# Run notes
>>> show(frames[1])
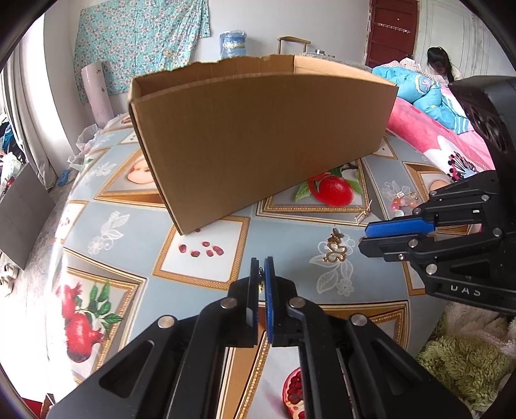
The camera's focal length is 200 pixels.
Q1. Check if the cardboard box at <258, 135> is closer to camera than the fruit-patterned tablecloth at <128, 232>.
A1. Yes

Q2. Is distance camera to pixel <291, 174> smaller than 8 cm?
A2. No

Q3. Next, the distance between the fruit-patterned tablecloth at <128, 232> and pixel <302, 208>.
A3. About 16.6 cm

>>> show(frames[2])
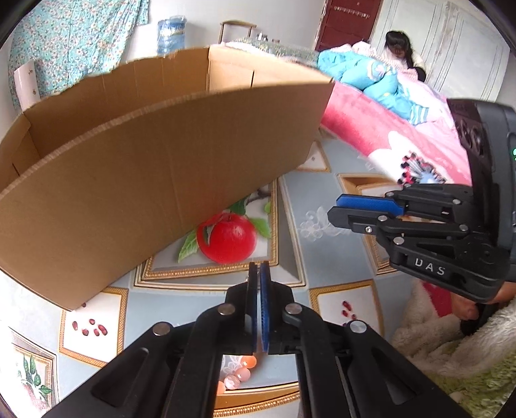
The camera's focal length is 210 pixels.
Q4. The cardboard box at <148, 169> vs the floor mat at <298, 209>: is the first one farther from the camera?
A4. No

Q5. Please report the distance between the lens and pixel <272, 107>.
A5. About 13.1 cm

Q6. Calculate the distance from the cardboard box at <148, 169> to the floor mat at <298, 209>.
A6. About 14.6 cm

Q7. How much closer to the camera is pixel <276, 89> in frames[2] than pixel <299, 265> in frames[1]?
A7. 2.3 cm

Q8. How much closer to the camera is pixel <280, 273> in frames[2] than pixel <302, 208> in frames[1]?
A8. 2.4 cm

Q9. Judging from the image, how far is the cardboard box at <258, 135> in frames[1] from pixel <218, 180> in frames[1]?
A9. About 4.2 cm

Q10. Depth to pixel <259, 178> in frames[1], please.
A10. About 15.9 cm

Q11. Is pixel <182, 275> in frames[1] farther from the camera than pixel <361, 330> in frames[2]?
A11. Yes

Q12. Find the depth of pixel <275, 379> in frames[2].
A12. About 10.0 cm

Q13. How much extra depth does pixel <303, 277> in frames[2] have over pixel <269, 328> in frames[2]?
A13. About 8.7 cm

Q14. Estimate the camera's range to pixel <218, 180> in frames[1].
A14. About 13.6 cm

